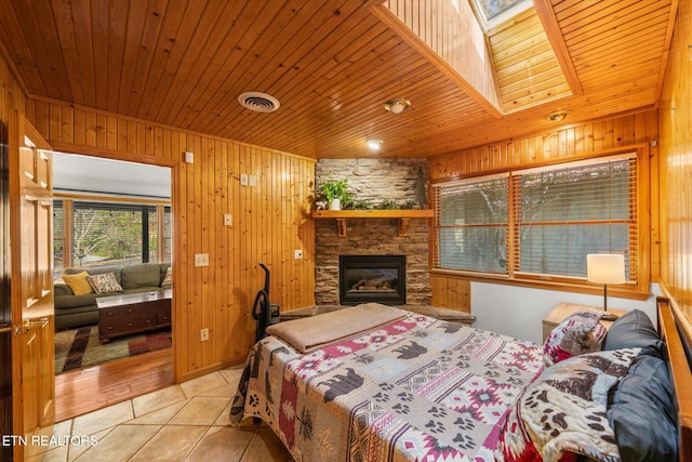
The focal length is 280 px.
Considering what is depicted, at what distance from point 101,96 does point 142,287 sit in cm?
403

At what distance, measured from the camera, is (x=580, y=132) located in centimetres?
285

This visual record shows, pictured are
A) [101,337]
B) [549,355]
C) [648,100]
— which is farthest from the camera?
[101,337]

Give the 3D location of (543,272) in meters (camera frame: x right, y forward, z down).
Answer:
(2.21, 3.14, 0.46)

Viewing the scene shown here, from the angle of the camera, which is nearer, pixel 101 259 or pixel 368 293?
pixel 368 293

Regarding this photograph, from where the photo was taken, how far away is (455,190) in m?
3.88

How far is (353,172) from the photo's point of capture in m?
4.05

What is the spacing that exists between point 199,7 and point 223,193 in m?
2.05

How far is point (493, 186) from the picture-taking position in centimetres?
355

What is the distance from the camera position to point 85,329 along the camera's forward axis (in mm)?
4145

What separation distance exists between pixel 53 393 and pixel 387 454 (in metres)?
2.74

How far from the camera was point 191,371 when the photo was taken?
2887mm

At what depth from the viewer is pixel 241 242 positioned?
3320mm

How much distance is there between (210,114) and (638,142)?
391 centimetres

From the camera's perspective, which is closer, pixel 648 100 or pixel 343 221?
pixel 648 100

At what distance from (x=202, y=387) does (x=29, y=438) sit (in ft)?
4.05

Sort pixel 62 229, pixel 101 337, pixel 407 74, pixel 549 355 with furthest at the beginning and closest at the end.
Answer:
pixel 62 229 → pixel 101 337 → pixel 407 74 → pixel 549 355

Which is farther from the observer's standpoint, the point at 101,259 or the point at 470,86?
the point at 101,259

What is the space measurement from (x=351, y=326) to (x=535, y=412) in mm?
1537

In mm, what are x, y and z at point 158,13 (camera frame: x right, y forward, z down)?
(-913, 1363, -1058)

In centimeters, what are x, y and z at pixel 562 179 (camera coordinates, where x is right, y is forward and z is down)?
(235, 304, -56)

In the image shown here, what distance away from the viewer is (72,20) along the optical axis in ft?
4.56

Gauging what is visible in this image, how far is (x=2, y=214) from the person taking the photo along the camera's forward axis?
1578mm
